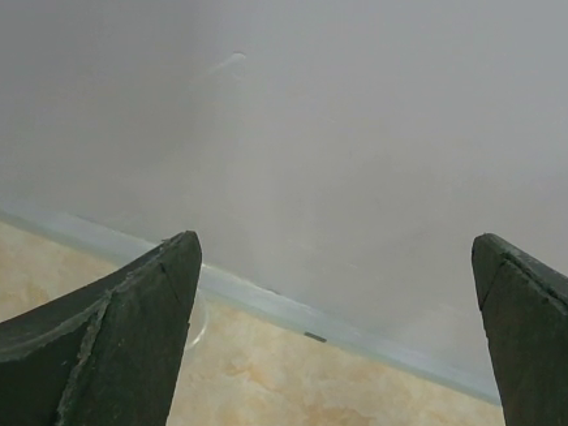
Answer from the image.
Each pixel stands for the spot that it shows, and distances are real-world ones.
**How much distance lies between point (164,224) and point (378,318), point to point? A rough figure will do.**
I get 10 inches.

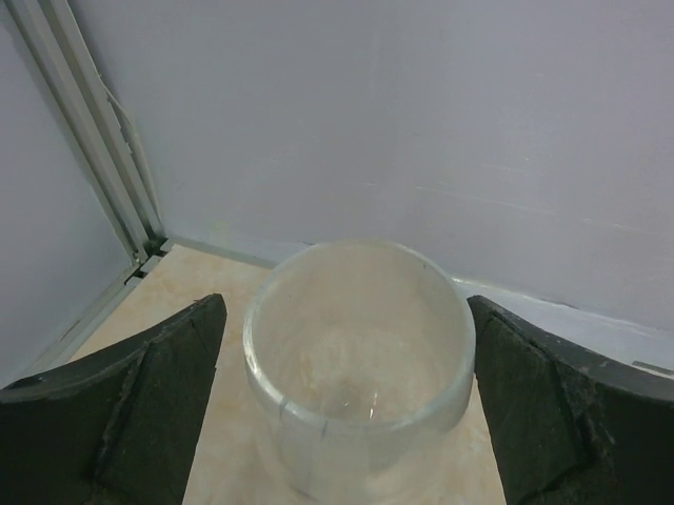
**How much distance lies between point (627,344) and point (360,20), point to point? A rough figure will do.**
I get 11 inches.

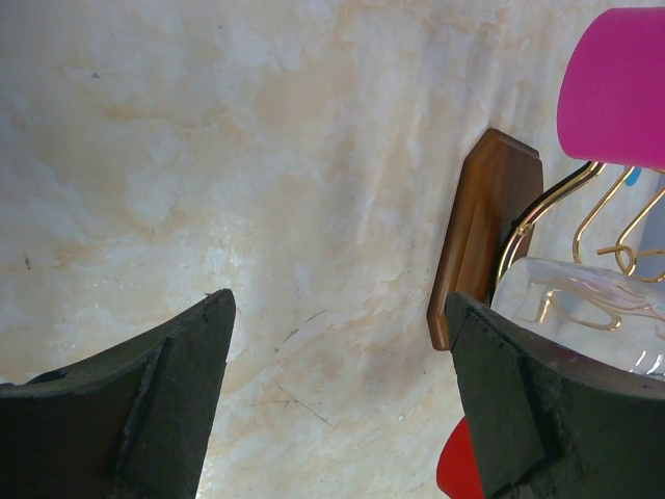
**How much distance lies between point (417,365) and point (541,197), point to point? A rough figure will do.**
I get 8 inches.

